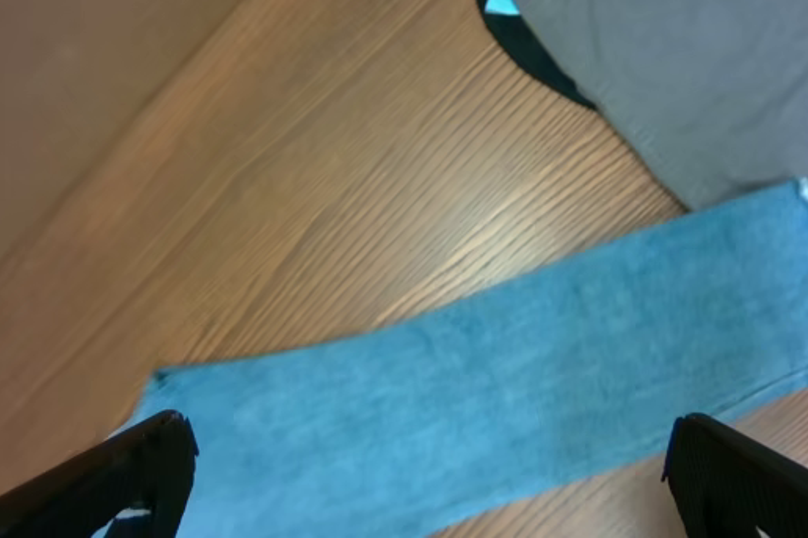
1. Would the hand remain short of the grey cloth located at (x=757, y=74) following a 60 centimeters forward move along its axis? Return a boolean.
false
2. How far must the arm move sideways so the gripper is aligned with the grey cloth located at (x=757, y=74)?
right 25.2 centimeters
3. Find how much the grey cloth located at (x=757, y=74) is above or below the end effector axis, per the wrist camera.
up 3.5 centimeters
